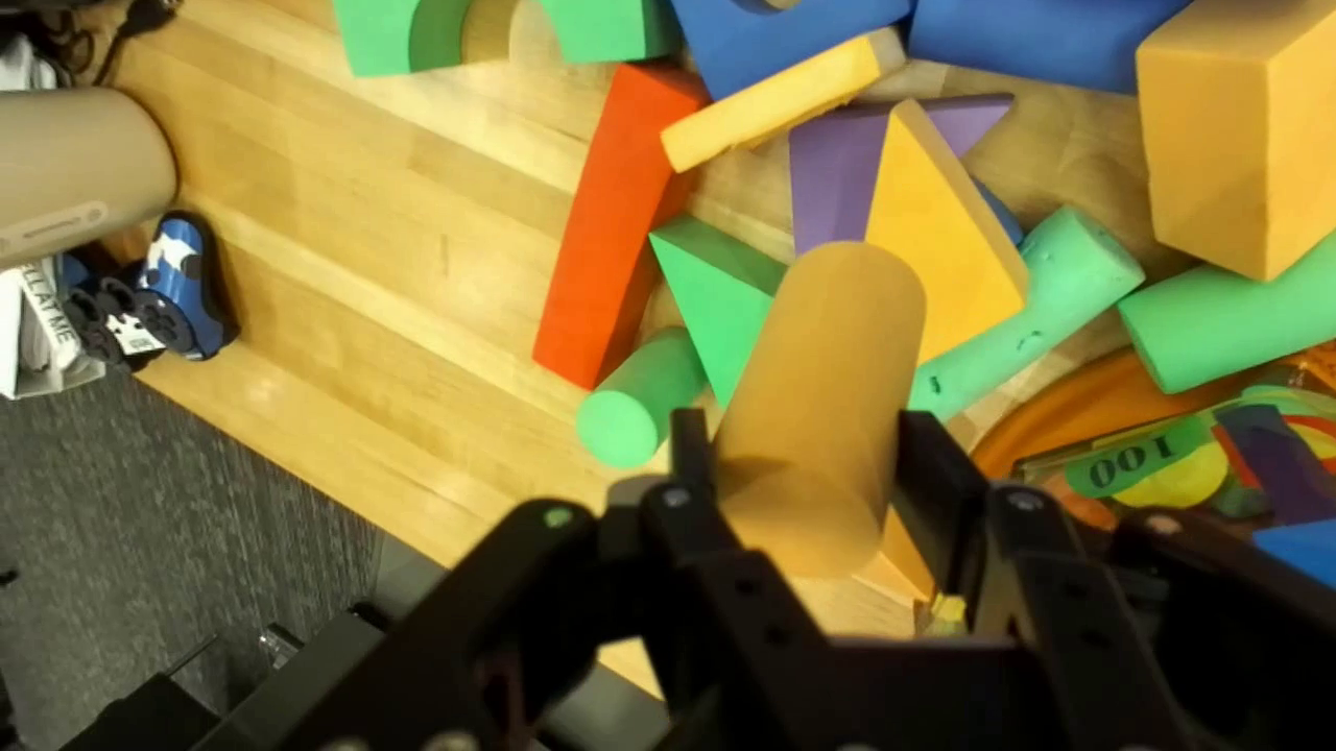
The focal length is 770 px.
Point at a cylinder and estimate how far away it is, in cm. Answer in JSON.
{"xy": [805, 441], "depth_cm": 15.1}
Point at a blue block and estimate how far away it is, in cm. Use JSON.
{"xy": [1050, 40], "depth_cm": 24.3}
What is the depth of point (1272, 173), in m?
0.206
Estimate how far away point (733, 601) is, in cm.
9.1
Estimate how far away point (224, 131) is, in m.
0.449
